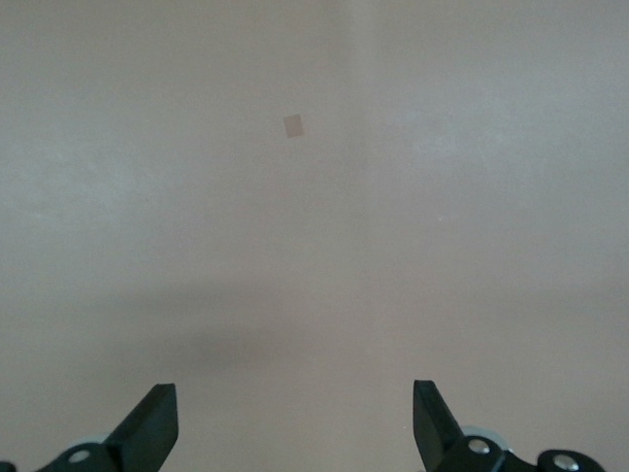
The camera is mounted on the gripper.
Operator: Estimate how far from the lens the surface at x=528, y=153 is.
Robot: About 54.7 cm.
Operator: Can you measure the surface at x=65, y=28 to the surface at x=292, y=212?
Robot: About 40.1 cm.
Operator: Distance of the surface at x=559, y=277 from the lens?
Robot: About 56.2 cm.
Operator: What distance separates the surface at x=65, y=28 from the camera?
Robot: About 55.4 cm.
Operator: Depth estimate for the surface at x=292, y=212, please.
Robot: About 56.7 cm.
